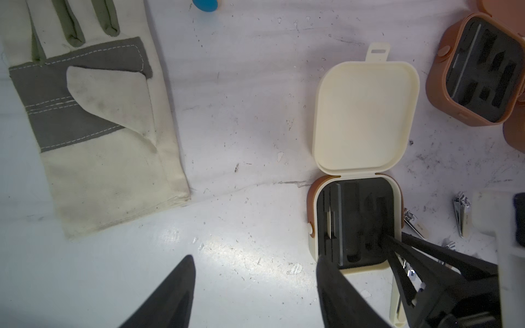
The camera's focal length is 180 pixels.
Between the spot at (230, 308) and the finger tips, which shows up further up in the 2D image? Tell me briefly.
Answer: The finger tips are further up in the 2D image.
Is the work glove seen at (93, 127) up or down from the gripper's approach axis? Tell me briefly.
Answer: Go up.
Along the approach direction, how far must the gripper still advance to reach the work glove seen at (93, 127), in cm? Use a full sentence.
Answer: Only counting the approach direction, the work glove seen at (93, 127) is forward of the fingertip plane by 12.0 centimetres.
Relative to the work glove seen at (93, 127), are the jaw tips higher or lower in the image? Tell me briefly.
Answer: The jaw tips are lower in the image.
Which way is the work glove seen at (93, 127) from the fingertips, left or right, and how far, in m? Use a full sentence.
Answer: Centering the tool tip on the work glove seen at (93, 127) calls for a sideways translation of 0.168 metres to the left.
